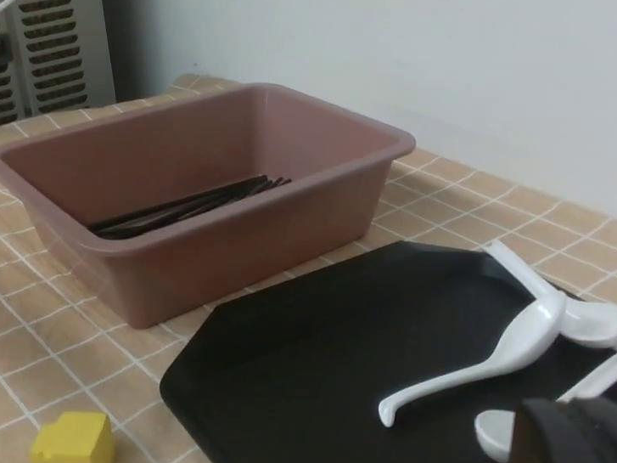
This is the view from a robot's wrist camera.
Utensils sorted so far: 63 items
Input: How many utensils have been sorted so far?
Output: So far, 63 items have been sorted.
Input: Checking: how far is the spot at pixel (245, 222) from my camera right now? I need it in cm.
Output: Maybe 57.1 cm.
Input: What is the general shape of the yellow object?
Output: Roughly a cube
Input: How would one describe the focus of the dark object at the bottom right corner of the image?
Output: Blurry and out of focus
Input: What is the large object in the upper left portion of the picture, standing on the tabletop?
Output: A pinkish-brown plastic bin
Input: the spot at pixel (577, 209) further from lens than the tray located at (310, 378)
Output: yes
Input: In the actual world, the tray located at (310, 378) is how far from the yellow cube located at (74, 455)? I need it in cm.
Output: Somewhere around 17.0 cm.
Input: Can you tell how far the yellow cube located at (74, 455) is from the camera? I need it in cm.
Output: Estimated at 41.4 cm.
